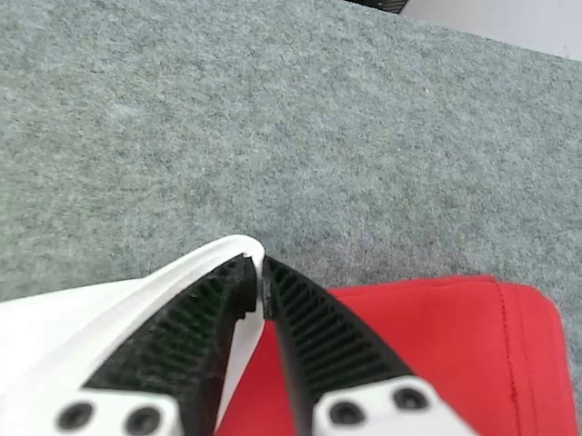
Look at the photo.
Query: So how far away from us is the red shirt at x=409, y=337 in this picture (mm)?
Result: 168 millimeters
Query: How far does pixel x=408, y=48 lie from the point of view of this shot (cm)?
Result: 26.1 centimeters
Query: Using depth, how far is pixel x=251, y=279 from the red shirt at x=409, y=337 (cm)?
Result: 7.8 centimeters
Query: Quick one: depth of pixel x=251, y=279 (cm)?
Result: 12.9 centimeters
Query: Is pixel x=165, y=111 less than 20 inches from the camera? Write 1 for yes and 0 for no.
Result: 1
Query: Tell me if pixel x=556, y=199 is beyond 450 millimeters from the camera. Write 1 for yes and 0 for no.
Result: 0
